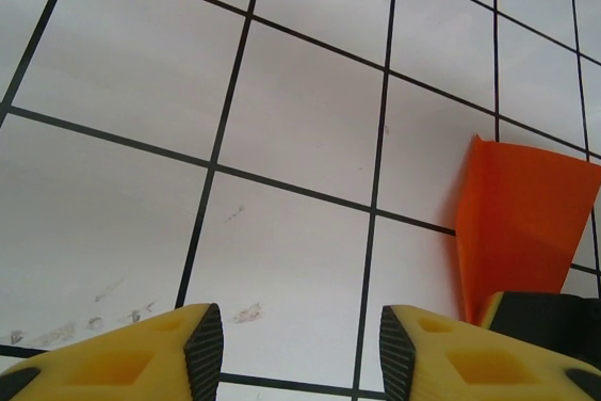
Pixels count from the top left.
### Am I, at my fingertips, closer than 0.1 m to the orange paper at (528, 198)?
No

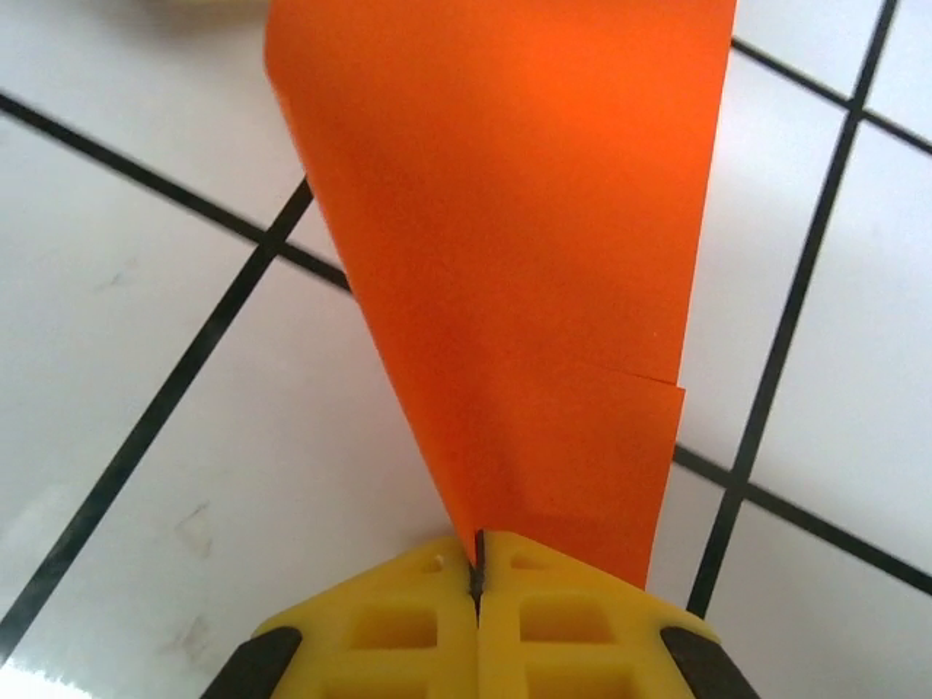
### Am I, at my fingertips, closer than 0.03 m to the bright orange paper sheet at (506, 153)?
No

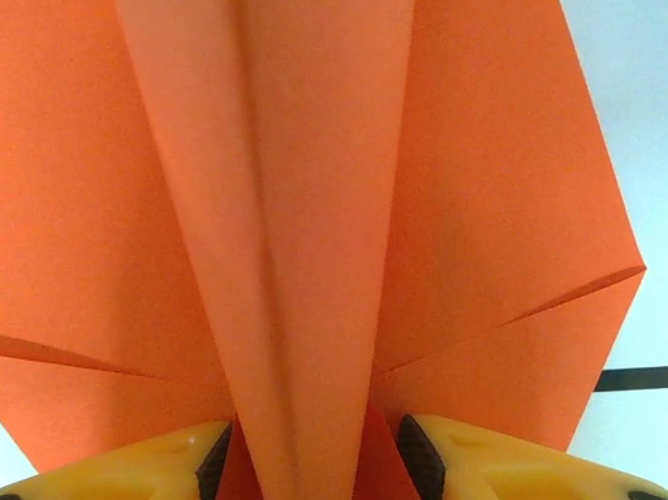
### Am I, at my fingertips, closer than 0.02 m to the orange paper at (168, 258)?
No

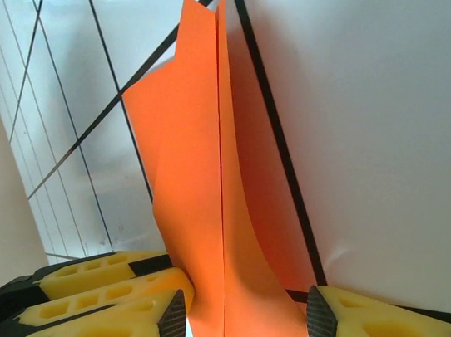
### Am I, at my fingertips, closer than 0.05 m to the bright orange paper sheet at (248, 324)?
Yes

